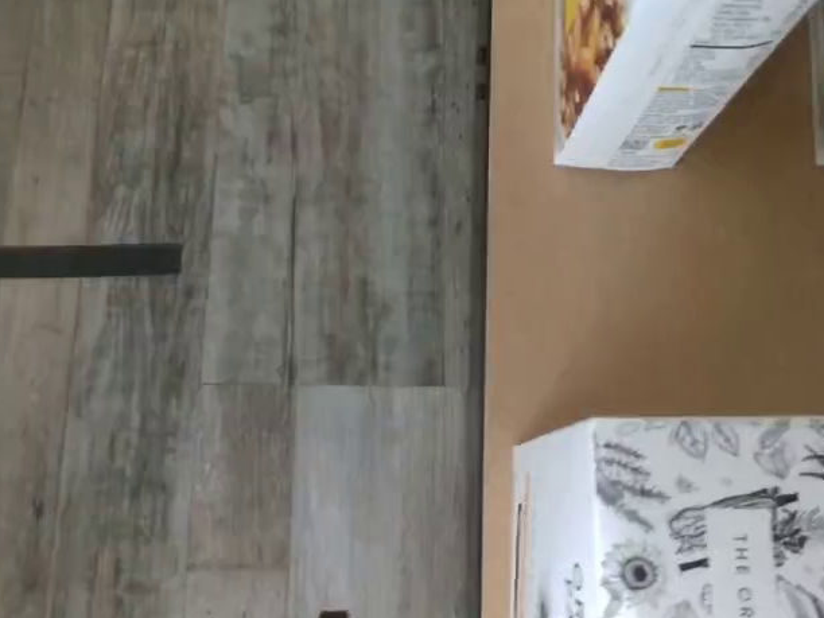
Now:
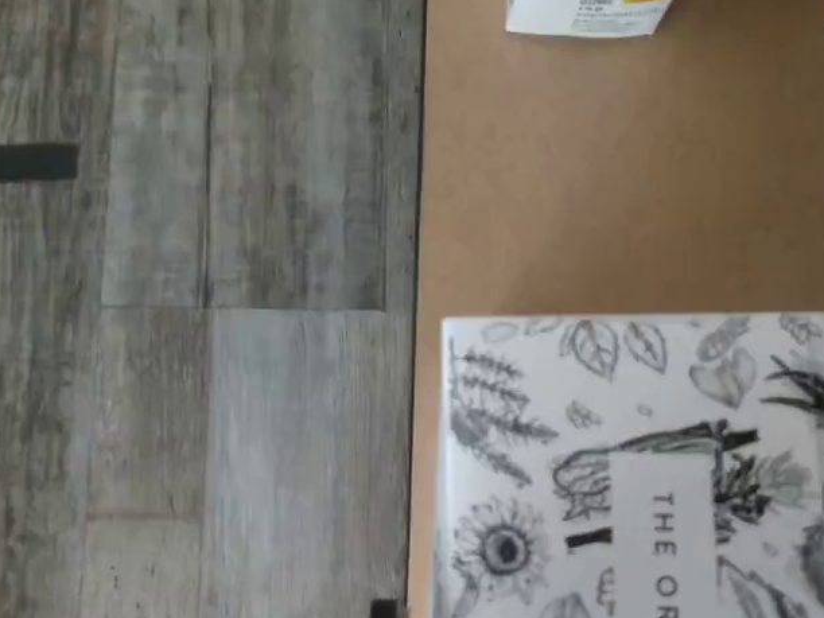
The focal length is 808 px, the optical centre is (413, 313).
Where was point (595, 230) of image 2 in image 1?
[630, 326]
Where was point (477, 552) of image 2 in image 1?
[619, 575]
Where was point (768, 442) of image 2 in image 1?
[805, 501]
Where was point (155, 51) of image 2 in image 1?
[248, 168]
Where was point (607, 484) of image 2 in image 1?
[704, 529]
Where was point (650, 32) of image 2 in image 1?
[671, 166]
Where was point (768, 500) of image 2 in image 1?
[806, 538]
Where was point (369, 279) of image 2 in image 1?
[430, 360]
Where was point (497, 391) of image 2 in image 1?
[628, 468]
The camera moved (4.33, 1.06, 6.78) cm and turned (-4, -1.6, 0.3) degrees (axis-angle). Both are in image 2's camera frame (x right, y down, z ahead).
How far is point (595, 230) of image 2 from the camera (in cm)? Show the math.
In image 1: (630, 326)
Lens distortion: small
With the camera's turn undone = (630, 326) rotated by (4, 1.6, -0.3) degrees = (655, 268)
Parallax in x = 655 - 595 = 60 px
Pixels from centre = 655 - 413 = 242 px
Depth = (focal length * move right - pixels from centre * move ahead) / parallax = (808 * 4.33 - 242 * 6.78) / 60 = (3498.64 - 1640.76) / 60 = 1857.88 / 60 = 31.0 cm
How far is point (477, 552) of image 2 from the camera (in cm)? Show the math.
In image 1: (619, 575)
Lens distortion: small
With the camera's turn undone = (619, 575) rotated by (4, 1.6, -0.3) degrees = (640, 515)
Parallax in x = 640 - 477 = 163 px
Pixels from centre = 640 - 413 = 227 px
Depth = (focal length * move right - pixels from centre * move ahead) / parallax = (808 * 4.33 - 227 * 6.78) / 163 = (3498.64 - 1539.06) / 163 = 1959.58 / 163 = 12.0 cm
